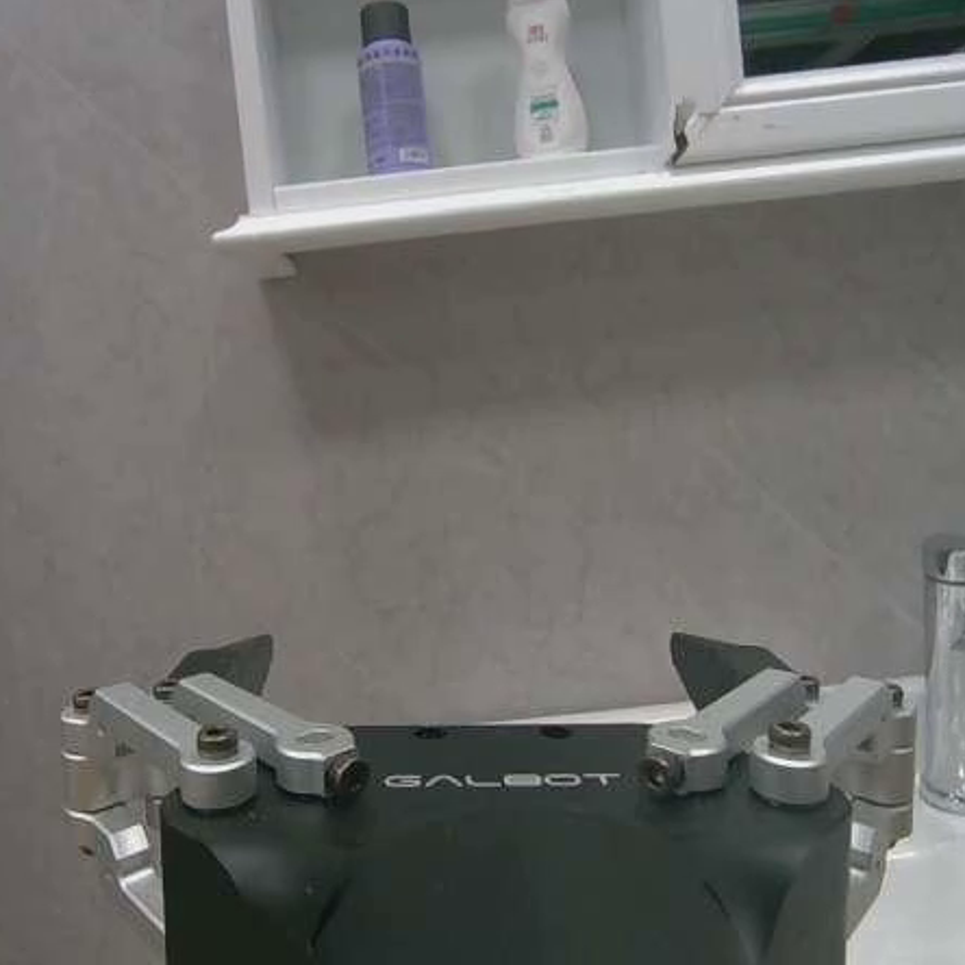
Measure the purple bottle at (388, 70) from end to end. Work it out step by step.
Actual size ≈ 11.0 cm
Endpoints: (380, 3), (401, 169)
Apparent size = √((401 - 380)² + (169 - 3)²) = 167 px
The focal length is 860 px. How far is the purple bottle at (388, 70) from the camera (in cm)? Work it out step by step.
Distance = focal length · actual size / apparent size = 860 · 11.0 / 167 = 56.6 cm
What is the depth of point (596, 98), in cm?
63.6
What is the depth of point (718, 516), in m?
0.667
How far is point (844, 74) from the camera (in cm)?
53.6
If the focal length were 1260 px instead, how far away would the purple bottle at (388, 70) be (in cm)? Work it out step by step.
Distance = focal length · actual size / apparent size = 1260 · 11.0 / 167 = 83.0 cm
